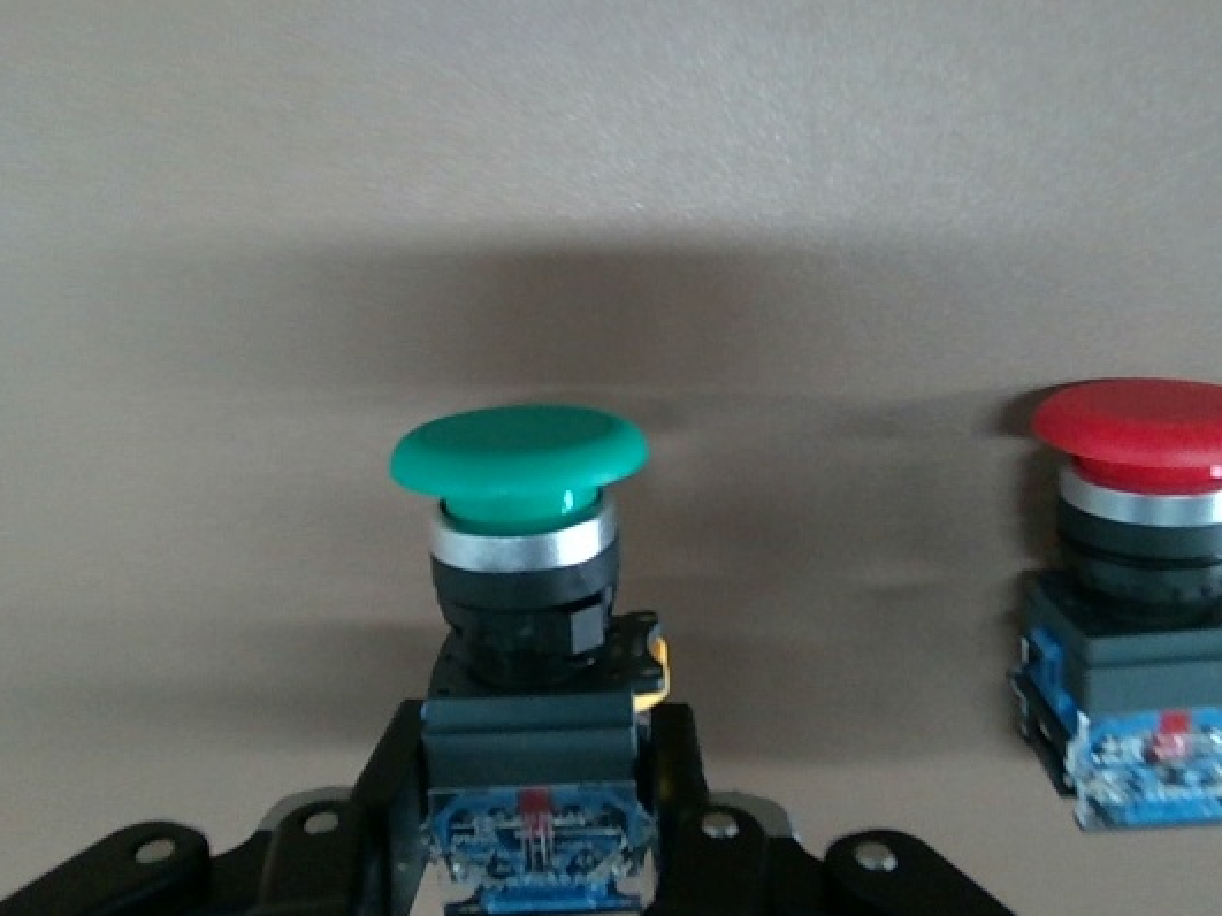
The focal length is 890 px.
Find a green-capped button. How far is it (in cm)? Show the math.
Location: (514, 470)
Edge pixels: (392, 469), (638, 469)
Size in pixels = 638 - 392 = 246 px
True size ≈ 3.7 cm
Depth = focal length · true size / size in pixels = 890 · 3.7 / 246 = 13.4 cm
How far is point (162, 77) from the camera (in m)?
0.171
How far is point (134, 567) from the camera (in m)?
0.195
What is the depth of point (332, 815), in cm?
11.9
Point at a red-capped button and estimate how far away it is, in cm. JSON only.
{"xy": [1147, 436], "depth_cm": 14.6}
